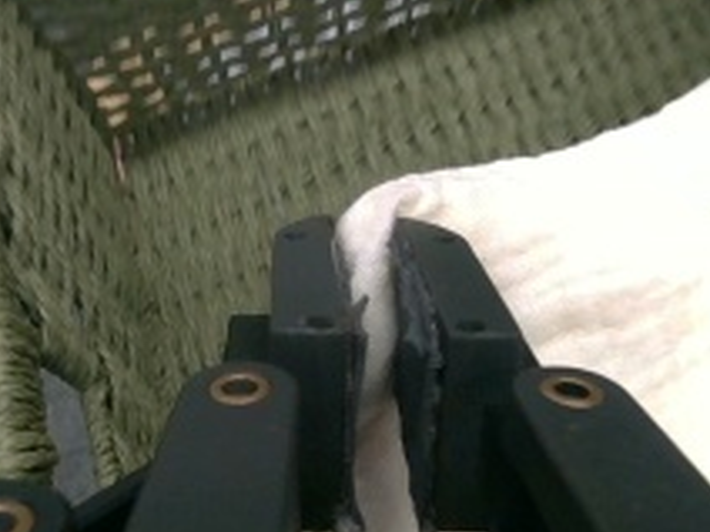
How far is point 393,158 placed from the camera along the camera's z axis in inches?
11.07

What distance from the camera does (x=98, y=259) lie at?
0.229 metres

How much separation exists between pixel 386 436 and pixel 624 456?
48mm

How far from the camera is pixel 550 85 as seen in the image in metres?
0.285

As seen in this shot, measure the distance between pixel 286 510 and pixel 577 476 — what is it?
0.083ft

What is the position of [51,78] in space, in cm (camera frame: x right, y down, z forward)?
(-10.5, -6.5, 24.8)

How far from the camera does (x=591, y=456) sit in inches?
2.59

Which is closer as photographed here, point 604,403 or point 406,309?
point 604,403

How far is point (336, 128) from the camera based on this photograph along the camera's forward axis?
29.2 cm

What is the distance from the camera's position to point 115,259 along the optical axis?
0.249 metres

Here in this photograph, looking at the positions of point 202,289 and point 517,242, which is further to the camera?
point 202,289

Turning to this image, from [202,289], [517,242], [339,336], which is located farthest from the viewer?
[202,289]

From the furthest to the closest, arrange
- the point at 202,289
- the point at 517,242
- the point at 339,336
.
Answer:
the point at 202,289
the point at 517,242
the point at 339,336

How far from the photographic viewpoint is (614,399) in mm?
75

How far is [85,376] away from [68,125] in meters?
0.105

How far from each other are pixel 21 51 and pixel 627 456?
22.6cm

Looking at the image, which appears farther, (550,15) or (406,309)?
(550,15)

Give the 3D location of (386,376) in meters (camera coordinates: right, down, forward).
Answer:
(0.004, 0.016, 0.105)

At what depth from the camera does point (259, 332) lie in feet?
0.305

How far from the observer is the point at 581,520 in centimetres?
6.0

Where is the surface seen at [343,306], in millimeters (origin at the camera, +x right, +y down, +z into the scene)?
(-2, 5, 90)

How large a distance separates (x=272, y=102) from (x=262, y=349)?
228mm

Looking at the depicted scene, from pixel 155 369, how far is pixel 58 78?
10.9 cm
